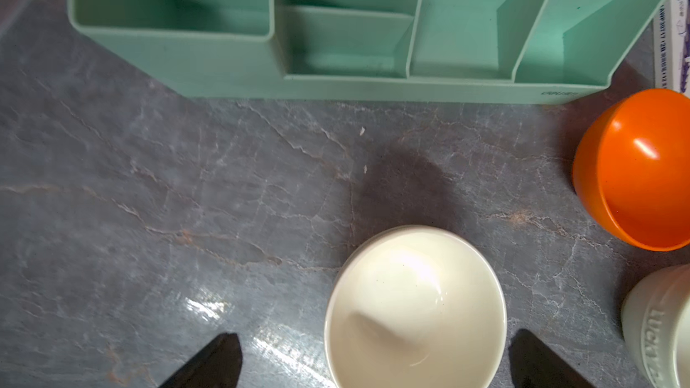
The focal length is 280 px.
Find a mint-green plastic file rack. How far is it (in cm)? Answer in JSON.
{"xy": [499, 20], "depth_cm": 21.4}
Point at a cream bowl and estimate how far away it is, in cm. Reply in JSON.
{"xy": [416, 310], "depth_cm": 20.2}
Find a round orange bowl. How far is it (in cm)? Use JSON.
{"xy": [649, 154], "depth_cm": 25.1}
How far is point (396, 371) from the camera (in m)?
0.192
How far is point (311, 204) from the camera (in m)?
0.221
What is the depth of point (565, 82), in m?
0.253
